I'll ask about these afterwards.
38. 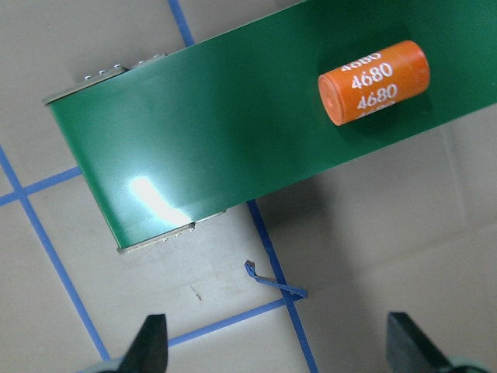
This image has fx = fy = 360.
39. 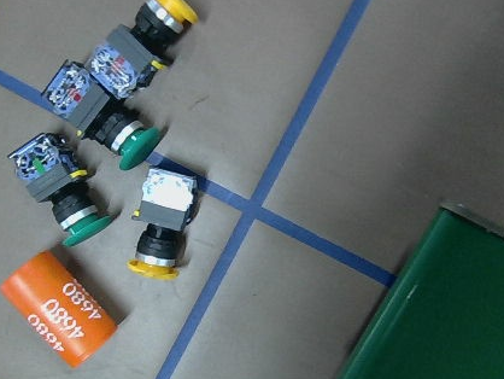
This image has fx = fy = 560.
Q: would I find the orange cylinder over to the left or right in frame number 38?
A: Right.
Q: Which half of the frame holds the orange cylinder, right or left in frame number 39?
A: Left.
